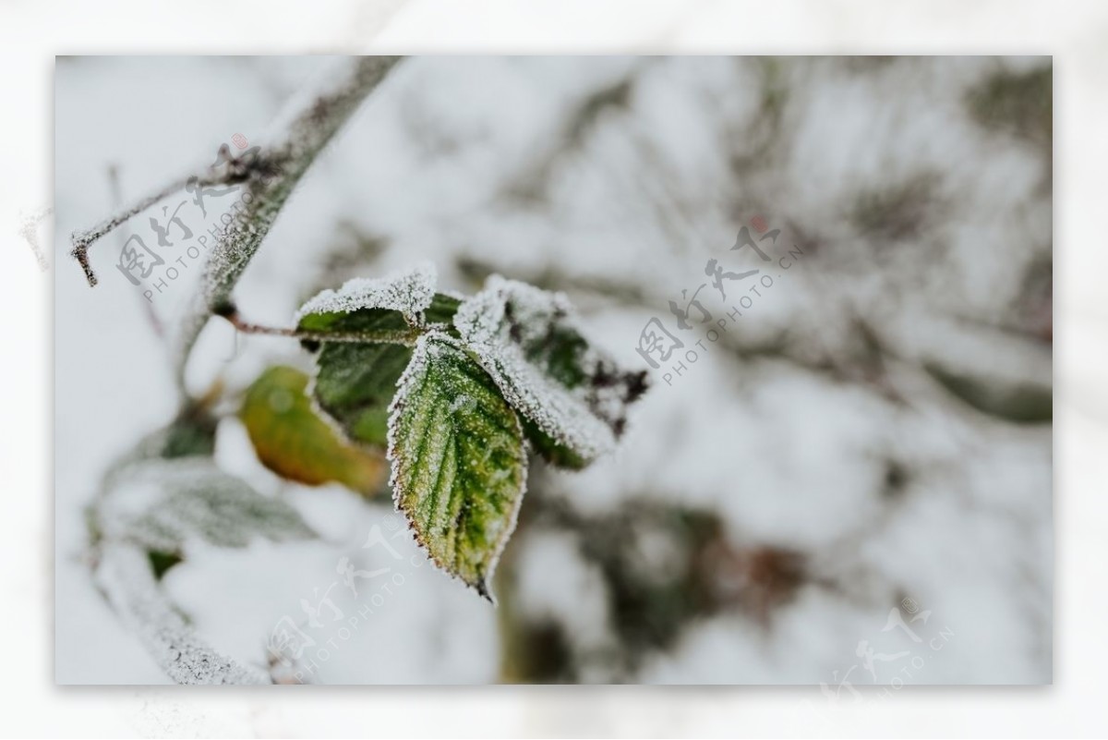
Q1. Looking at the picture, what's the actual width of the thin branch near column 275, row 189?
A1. It measures about 0.8 centimeters.

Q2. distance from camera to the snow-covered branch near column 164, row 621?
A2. About 31.1 centimeters.

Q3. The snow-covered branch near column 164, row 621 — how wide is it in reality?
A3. The snow-covered branch near column 164, row 621: about 0.9 centimeters.

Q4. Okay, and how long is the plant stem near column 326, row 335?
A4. Around 3.3 centimeters, longest side.

